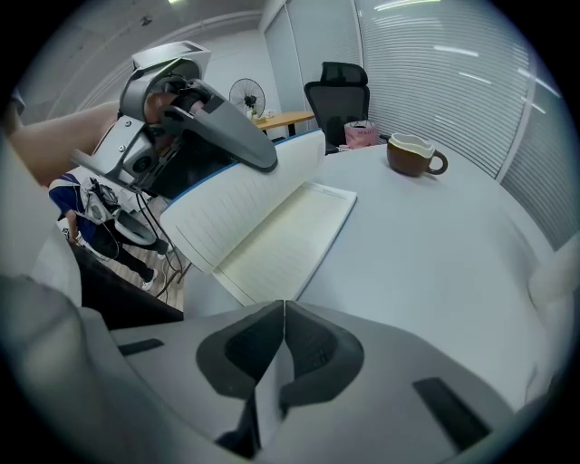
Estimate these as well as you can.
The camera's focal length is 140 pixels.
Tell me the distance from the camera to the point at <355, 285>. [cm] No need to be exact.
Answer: 12
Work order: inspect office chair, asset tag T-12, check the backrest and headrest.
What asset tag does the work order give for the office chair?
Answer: The work order gives the asset tag T-12.
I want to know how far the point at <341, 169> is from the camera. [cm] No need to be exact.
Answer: 26
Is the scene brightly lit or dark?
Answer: Bright
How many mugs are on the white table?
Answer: Just one
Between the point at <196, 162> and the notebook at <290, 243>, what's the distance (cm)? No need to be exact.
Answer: 13
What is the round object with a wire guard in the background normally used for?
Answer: Blowing air to cool people
